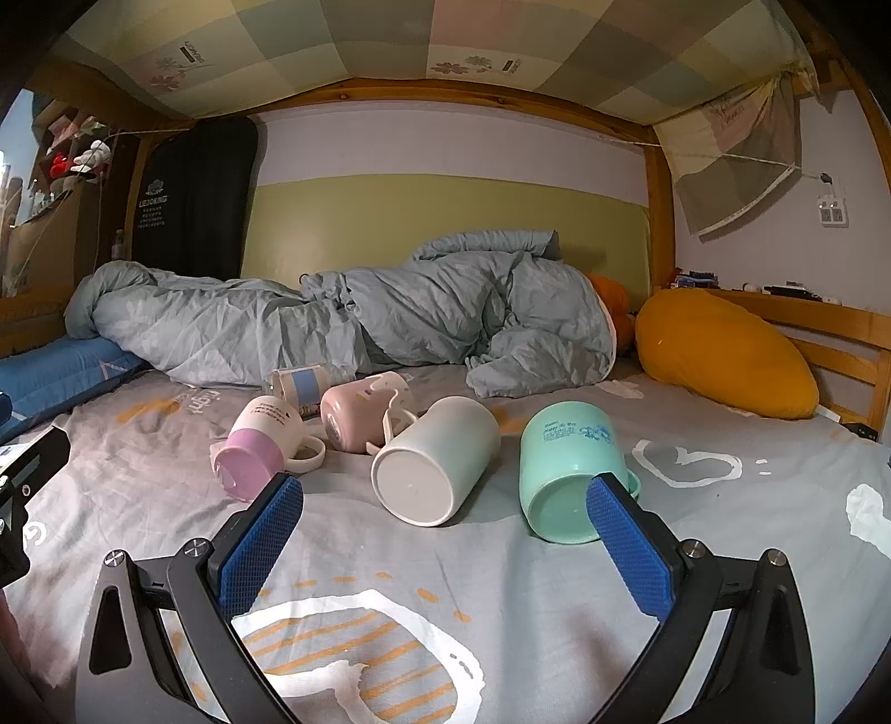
Which of the white mug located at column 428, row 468 or the mint-green cup does not have the other one to its right, from the camera's view?
A) the mint-green cup
B) the white mug
Answer:
A
Would a gripper starting at the left edge of the image have less or more risk of hitting the yellow pillow located at column 700, row 343 than one at the right edge?
A) less
B) more
Answer:
A
If the arm was aimed at the mint-green cup but stopped at the white mug, on which side of its target did it miss, right or left?
A) right
B) left
Answer:
B
